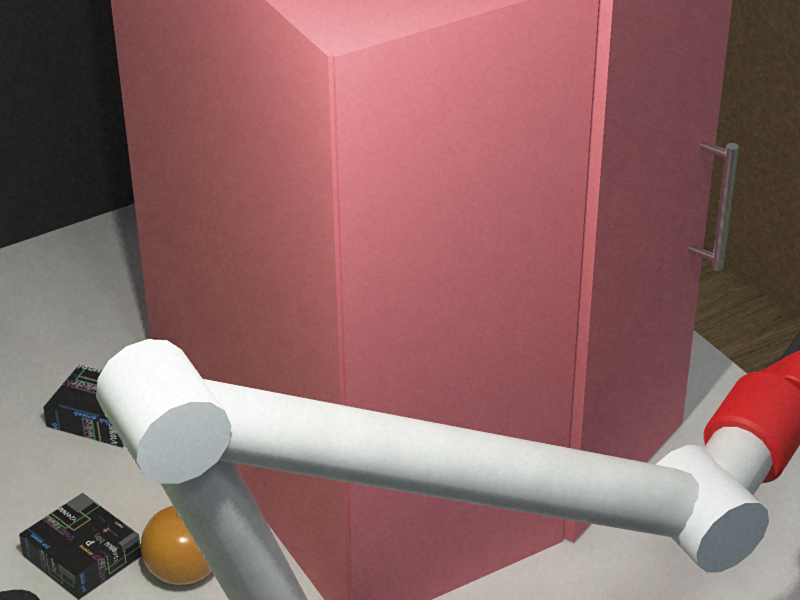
Query: From where this photo was taken, how far away is the box seen at (80,545), in m? Number only.
Result: 1.69
Query: Depth comparison between the spot at (102,248) and the spot at (626,282): which is farther?
Result: spot at (102,248)
Query: So is the spot at (355,360) further from the camera than 1 m, would you say?
Result: yes
Query: How far away from the viewer does the spot at (539,376) sit, in m? Number only.
Result: 1.58
Query: In this image, which is closer: the spot at (43,520) or the spot at (349,248)?
Result: spot at (349,248)
Query: Roughly how far is the box seen at (80,545) from the spot at (626,282) in the actual scene, in m? Number only.
Result: 0.57
